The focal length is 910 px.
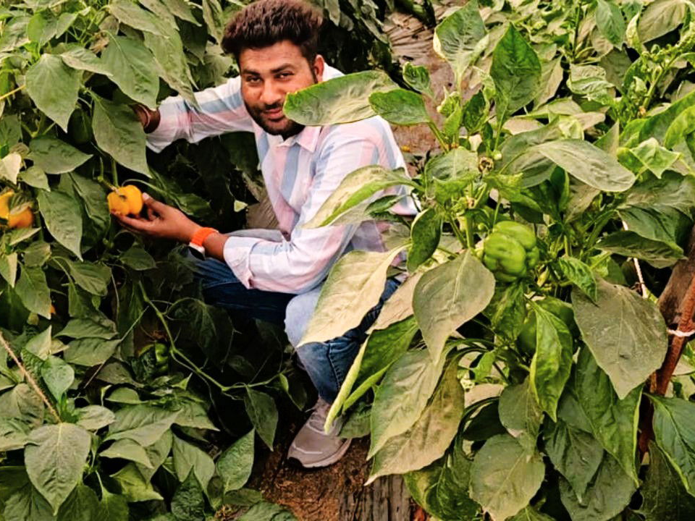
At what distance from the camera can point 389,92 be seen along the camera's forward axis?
106 centimetres

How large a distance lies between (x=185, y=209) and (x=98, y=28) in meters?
0.45

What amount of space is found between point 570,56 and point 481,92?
1047mm

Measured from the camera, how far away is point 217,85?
7.08 ft

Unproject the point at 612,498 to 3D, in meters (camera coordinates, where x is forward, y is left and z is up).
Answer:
(1.16, -0.34, -0.30)

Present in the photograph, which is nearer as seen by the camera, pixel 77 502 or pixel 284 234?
pixel 77 502

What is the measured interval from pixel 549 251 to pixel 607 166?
0.59ft

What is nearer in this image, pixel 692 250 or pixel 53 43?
pixel 692 250

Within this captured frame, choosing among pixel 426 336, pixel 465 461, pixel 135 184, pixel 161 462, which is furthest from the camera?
pixel 135 184

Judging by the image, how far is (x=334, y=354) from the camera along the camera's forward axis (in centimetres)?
200

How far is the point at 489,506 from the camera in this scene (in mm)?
1163

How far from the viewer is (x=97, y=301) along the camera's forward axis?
178cm

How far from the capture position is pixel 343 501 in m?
2.15

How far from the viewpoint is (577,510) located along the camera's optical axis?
118 centimetres

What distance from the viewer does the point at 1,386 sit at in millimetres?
1473

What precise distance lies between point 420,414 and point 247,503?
1.77ft

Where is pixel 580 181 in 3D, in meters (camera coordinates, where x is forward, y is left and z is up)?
(1.10, -0.28, 0.10)

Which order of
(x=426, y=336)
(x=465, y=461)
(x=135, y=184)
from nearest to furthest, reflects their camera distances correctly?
1. (x=426, y=336)
2. (x=465, y=461)
3. (x=135, y=184)

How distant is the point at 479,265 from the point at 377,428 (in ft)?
0.77

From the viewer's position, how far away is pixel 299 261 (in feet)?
6.16

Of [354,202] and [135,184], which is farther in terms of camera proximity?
[135,184]

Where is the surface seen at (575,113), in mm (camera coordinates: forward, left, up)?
(1511, -376, 242)

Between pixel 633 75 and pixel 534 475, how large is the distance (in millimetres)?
556
